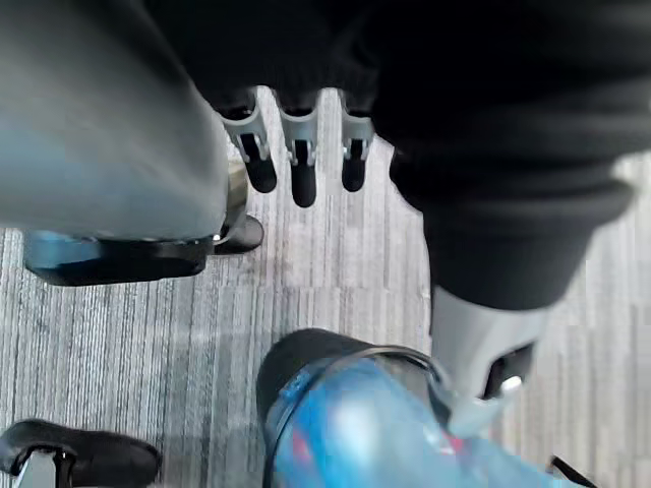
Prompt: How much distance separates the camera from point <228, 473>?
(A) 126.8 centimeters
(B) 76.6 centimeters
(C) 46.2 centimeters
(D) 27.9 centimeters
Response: (C)

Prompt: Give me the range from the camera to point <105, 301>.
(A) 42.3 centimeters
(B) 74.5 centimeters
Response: (A)

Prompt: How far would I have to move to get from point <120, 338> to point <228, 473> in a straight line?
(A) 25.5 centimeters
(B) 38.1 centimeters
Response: (A)

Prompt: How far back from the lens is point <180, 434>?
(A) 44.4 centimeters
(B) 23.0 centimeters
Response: (A)

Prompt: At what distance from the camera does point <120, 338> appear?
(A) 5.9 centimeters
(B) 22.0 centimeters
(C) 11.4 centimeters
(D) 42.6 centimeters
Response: (D)

